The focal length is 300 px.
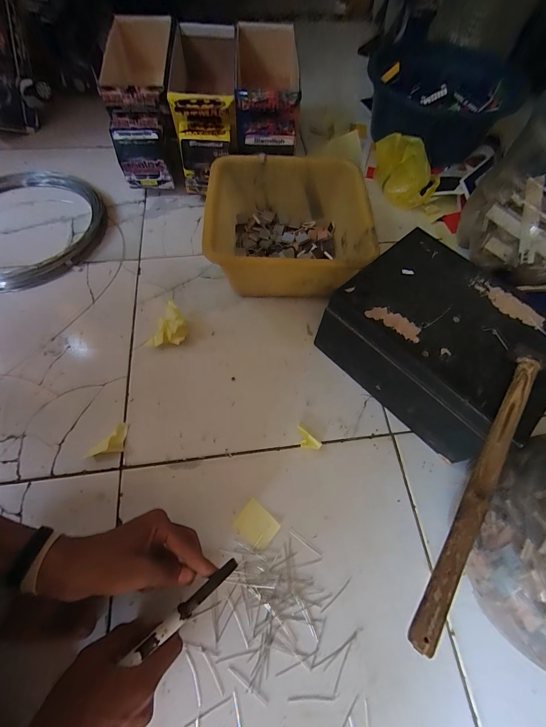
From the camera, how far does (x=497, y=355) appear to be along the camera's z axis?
363 mm

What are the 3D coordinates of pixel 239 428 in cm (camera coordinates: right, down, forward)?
(-5.1, 9.9, 45.1)

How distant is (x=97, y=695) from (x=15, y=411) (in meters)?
0.370

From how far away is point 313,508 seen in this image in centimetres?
40.9

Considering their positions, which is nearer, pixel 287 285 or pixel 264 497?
pixel 264 497

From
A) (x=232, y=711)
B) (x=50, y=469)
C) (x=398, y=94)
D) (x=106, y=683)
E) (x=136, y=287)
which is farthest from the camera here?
(x=398, y=94)

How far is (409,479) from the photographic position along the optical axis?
43.2cm

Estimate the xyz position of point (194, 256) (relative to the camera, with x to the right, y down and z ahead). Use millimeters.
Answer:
(-156, -212, 594)

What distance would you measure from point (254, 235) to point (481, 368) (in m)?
0.447

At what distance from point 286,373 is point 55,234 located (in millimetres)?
561

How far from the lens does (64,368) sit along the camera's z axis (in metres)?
0.481

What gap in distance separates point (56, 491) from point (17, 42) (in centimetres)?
95.9

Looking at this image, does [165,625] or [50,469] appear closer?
[165,625]

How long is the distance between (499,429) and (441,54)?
0.970 metres

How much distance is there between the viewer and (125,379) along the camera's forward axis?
1.560 feet

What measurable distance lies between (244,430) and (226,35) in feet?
2.531

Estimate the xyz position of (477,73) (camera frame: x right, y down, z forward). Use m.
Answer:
(0.449, -0.636, 0.654)

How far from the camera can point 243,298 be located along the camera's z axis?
549 millimetres

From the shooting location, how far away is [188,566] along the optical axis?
31.9 centimetres

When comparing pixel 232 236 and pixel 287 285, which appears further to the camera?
pixel 232 236

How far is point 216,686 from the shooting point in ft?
1.077

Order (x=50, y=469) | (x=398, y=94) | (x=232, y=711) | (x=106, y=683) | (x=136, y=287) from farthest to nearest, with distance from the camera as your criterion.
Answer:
(x=398, y=94), (x=136, y=287), (x=50, y=469), (x=232, y=711), (x=106, y=683)

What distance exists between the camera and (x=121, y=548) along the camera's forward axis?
0.935 feet
